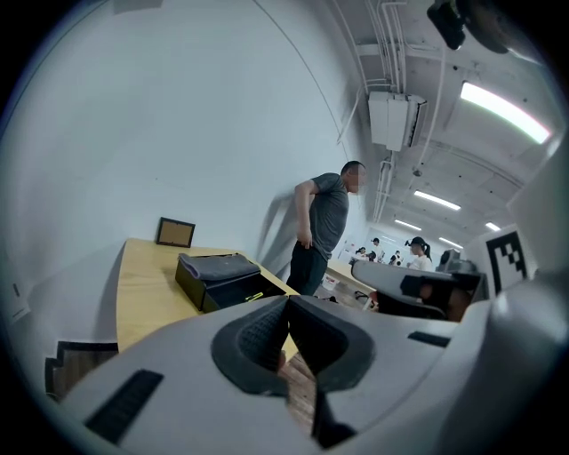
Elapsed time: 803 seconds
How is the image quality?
The image is a little soft, with strong fisheye distortion and dark corners.

Give me the range from the camera to the box seen at (192, 288). Report lengths in centimetres. Just the number.
27.7

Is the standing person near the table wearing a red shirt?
No, it's dark grey.

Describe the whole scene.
A gripper is in the foreground of a white-walled room, beside a light wooden table holding an open dark box with grey cloth and a small framed item. A person in a dark grey T-shirt and dark trousers stands beyond the table. More people are in the background under long ceiling lights.

In this picture, how far from the camera is the point seen at (254, 296)? Report lengths in centimetres. Just the number.
42.8

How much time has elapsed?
803 seconds

